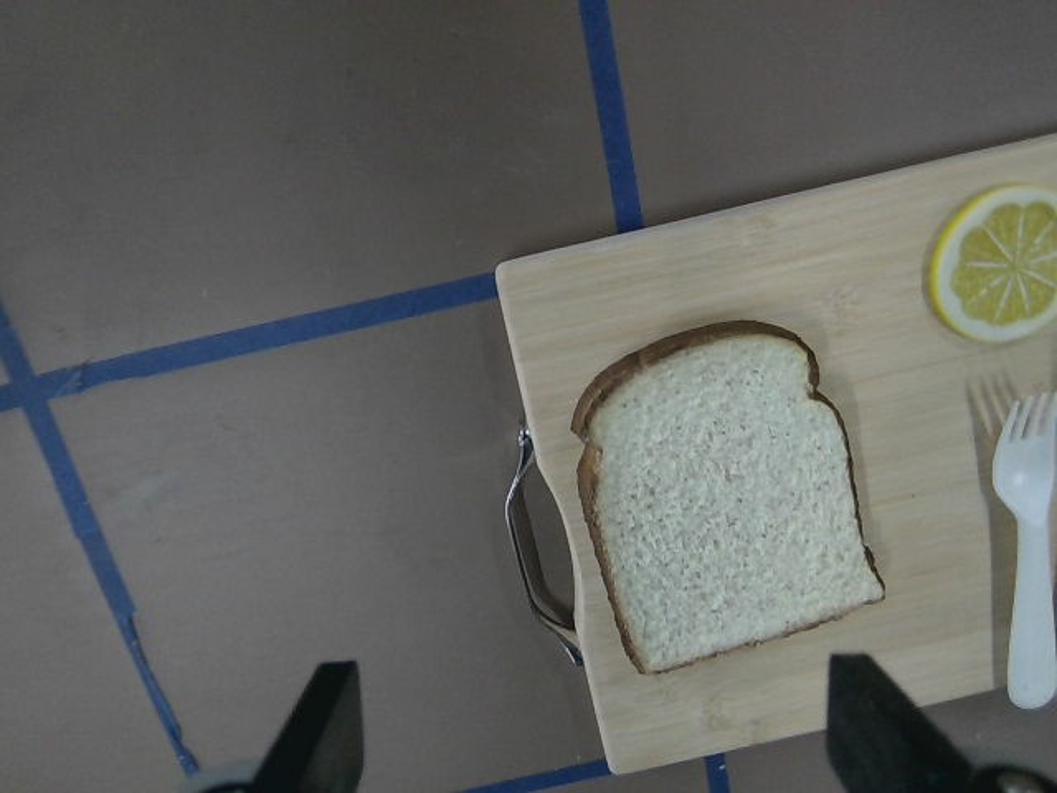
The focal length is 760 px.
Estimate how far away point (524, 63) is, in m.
0.267
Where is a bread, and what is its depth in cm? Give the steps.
Location: (717, 488)
Opposite edges: (589, 526), (847, 450)
Apparent span = sqrt((847 - 589)**2 + (526 - 450)**2) = 269 px
Physical span ~ 10.4 cm
Depth = focal length * physical span / apparent span = 760 * 10.4 / 269 = 29.4 cm
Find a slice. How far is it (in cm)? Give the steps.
Location: (993, 273)
Opposite edges: (993, 190), (993, 341)
Apparent span = 341 - 190 = 151 px
Physical span ~ 5.6 cm
Depth = focal length * physical span / apparent span = 760 * 5.6 / 151 = 28.2 cm
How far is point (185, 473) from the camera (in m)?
0.307
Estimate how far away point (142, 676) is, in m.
0.335
